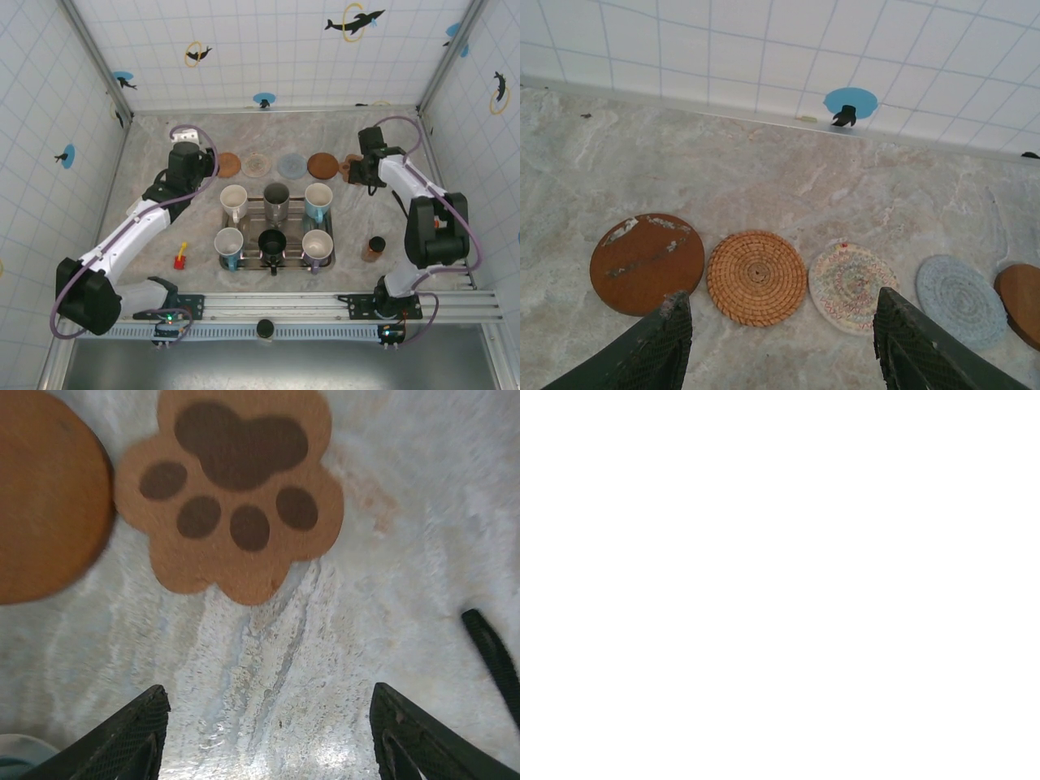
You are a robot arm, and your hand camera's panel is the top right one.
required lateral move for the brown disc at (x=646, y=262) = left
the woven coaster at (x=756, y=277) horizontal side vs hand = left
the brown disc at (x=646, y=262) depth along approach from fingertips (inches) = 7.2
